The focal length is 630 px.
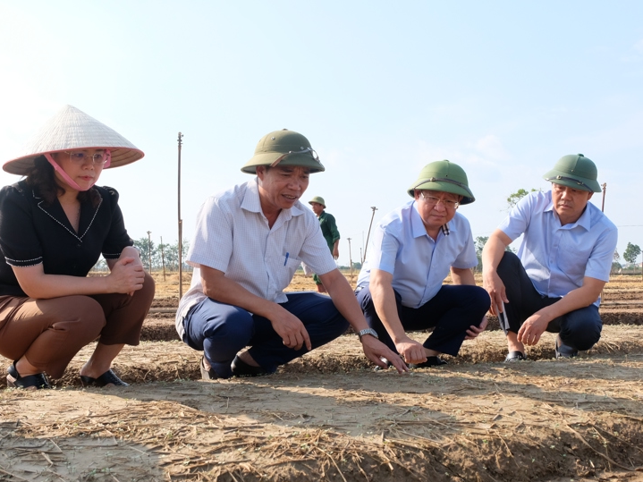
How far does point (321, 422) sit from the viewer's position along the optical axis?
2.34 m

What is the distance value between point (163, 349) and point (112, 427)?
2.82m

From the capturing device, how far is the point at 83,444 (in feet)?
6.63

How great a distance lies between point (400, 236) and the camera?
3.70 meters

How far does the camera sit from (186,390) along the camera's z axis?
9.54 ft

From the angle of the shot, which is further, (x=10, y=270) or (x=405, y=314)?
(x=405, y=314)

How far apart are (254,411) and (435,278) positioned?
5.63ft

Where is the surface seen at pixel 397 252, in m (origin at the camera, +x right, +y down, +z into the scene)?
(0.45, 0.07, 3.74)

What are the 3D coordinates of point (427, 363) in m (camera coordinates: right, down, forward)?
(0.66, 0.77, 4.00)

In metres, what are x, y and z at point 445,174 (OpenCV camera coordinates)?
(0.69, -0.37, 3.54)

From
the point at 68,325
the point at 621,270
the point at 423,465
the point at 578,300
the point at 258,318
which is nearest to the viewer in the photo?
the point at 423,465

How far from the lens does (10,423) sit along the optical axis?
222 centimetres

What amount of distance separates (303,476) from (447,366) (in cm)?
210

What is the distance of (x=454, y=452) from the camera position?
219 centimetres

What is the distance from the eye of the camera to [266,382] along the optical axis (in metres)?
3.18

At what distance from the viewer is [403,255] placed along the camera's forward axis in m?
3.73

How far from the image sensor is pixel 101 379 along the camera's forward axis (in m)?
3.17

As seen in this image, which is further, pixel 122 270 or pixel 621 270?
pixel 621 270

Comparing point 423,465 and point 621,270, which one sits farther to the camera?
point 621,270

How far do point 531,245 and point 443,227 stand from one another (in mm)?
924

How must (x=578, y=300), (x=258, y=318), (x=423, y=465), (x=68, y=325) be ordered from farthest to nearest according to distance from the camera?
1. (x=578, y=300)
2. (x=258, y=318)
3. (x=68, y=325)
4. (x=423, y=465)

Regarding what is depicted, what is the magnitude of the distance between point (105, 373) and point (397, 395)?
4.79 feet

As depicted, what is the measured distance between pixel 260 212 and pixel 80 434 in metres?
1.43
